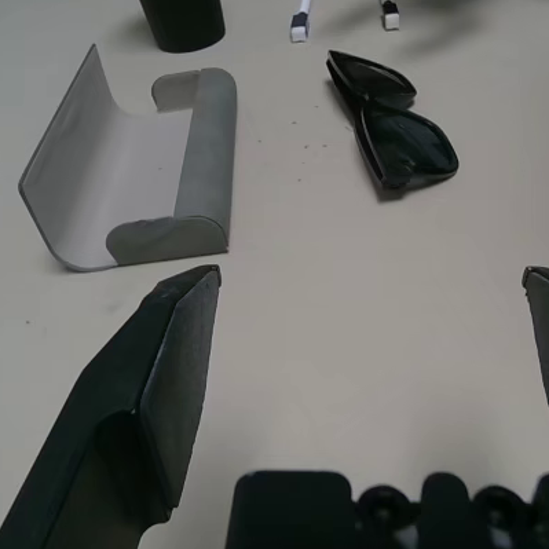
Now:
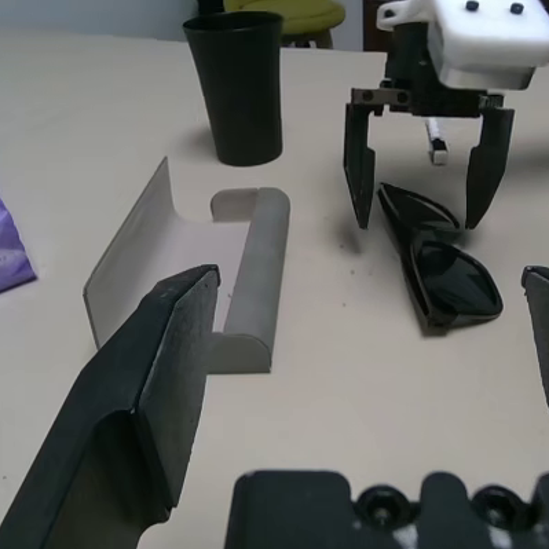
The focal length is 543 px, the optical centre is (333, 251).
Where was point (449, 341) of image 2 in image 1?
[406, 204]
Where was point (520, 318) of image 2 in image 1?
[476, 174]
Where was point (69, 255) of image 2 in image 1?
[9, 161]
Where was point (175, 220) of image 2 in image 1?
[117, 115]
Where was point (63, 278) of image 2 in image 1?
[7, 185]
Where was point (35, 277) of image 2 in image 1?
out of view
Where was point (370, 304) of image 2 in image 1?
[325, 176]
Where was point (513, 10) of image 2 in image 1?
out of view
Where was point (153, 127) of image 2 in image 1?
[83, 20]
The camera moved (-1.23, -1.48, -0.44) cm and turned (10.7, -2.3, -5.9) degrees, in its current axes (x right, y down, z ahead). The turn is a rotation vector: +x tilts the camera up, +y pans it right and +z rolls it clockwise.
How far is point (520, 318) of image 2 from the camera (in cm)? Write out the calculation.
In image 1: (476, 174)
Lens distortion: small
Corrected for the turn = (476, 174) rotated by (-10.7, 2.3, 5.9) degrees = (501, 292)
Parallax in y = 292 - 318 = -26 px
Pixels from centre = 292 - 251 = 41 px
Depth = (focal length * move down - pixels from centre * move ahead) / parallax = (543 * (-1.48) - 41 * (-0.44)) / (-26) = (-803.64 - (-18.04)) / (-26) = -785.6 / (-26) = 30.2 cm
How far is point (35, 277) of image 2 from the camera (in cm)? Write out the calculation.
In image 1: out of view, so can't triangulate
Estimated depth: about 34.9 cm
